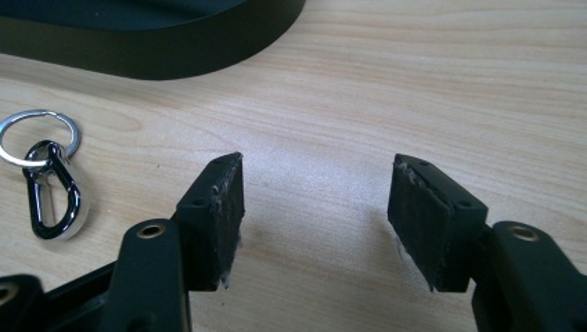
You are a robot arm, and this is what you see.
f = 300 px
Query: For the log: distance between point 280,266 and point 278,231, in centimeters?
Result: roughly 1.3 cm
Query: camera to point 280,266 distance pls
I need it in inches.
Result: Looks like 4.2 in.
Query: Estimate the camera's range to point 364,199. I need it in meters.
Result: 0.117 m, roughly.
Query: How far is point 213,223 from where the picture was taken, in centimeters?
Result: 6.7 cm from the camera.
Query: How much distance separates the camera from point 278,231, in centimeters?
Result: I'd estimate 11.3 cm.
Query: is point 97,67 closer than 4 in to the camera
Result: No
